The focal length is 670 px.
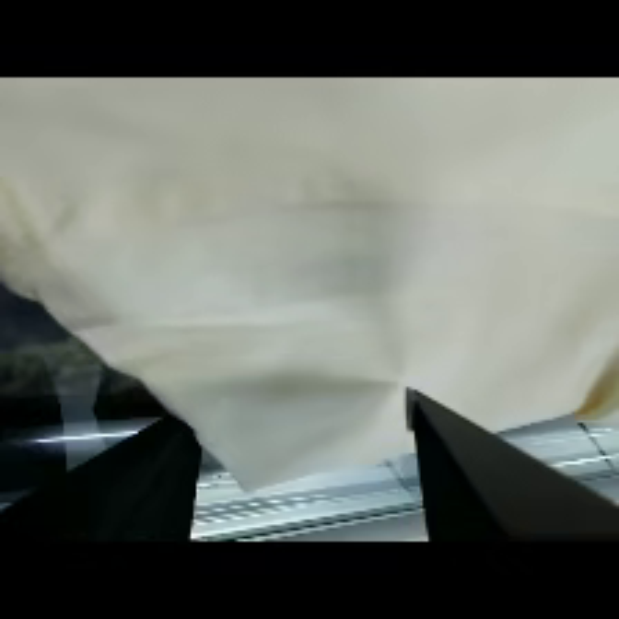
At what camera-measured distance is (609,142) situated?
6.67 inches

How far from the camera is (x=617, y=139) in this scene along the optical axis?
170 mm

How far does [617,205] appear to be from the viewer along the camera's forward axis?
0.608 feet

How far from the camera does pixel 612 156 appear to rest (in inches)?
6.81
